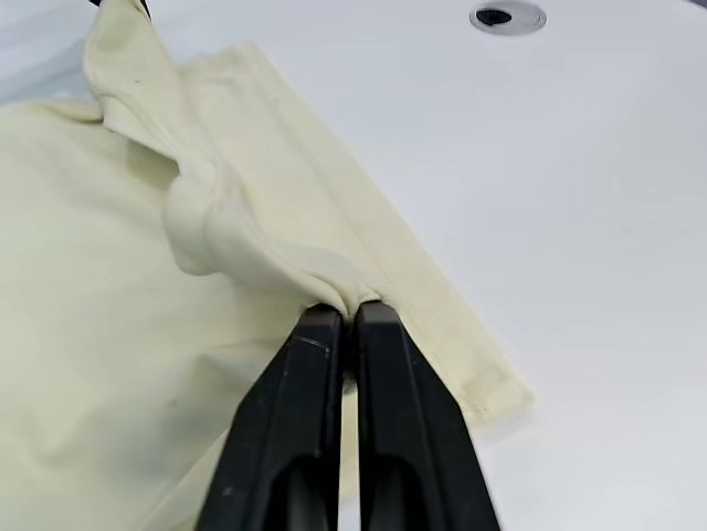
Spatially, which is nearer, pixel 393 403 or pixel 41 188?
pixel 393 403

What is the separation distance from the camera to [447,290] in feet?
0.545

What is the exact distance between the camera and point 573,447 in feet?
0.424

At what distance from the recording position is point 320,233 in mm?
191

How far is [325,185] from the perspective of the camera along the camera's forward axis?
0.688 feet

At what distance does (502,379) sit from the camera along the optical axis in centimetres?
14.3

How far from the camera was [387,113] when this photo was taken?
0.776ft

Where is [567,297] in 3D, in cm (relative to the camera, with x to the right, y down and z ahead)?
(10.2, 0.6, 16.0)

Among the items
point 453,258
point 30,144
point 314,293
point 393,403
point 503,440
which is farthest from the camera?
point 30,144

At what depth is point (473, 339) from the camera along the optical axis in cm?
15.3

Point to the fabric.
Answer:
(255,245)

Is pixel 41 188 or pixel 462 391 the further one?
pixel 41 188

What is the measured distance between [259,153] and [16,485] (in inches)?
8.27

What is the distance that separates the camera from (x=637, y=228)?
17.6cm

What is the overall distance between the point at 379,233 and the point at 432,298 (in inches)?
1.91

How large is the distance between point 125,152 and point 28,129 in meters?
0.086

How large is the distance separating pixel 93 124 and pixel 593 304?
33.5 centimetres

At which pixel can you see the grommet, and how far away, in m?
[507,17], 0.278 m

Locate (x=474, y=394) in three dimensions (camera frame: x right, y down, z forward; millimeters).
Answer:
(51, 46, 141)
